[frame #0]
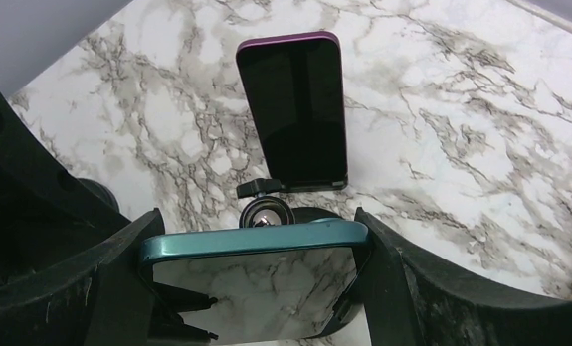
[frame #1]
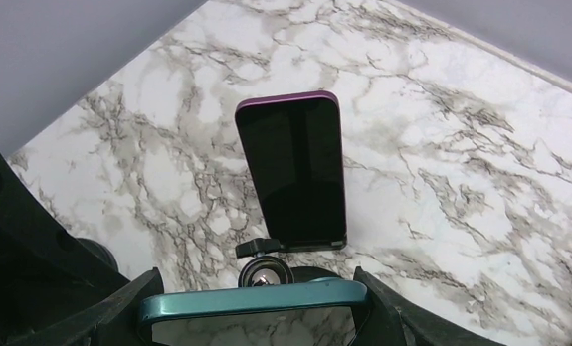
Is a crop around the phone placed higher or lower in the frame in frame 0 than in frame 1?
higher

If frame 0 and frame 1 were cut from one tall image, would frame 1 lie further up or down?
up

